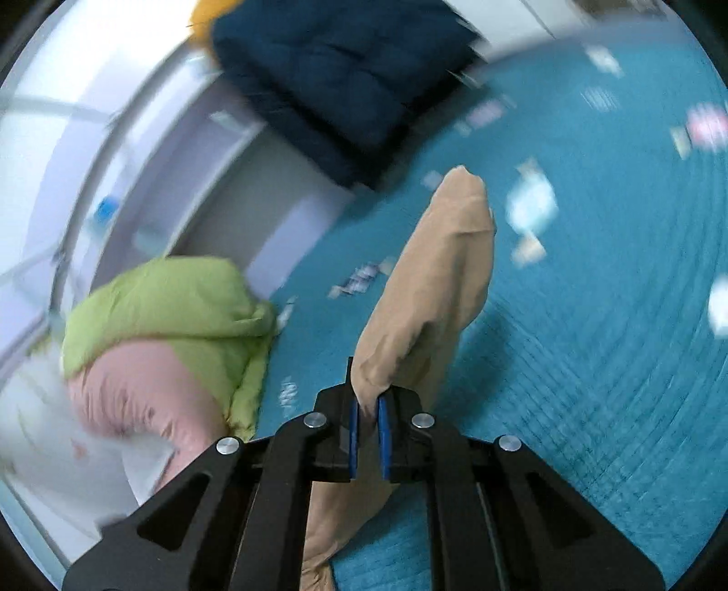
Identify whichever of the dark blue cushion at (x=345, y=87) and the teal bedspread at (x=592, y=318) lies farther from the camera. The dark blue cushion
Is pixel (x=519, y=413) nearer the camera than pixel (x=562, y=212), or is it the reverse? Pixel (x=519, y=413)
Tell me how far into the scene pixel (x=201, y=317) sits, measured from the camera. 52.7 cm
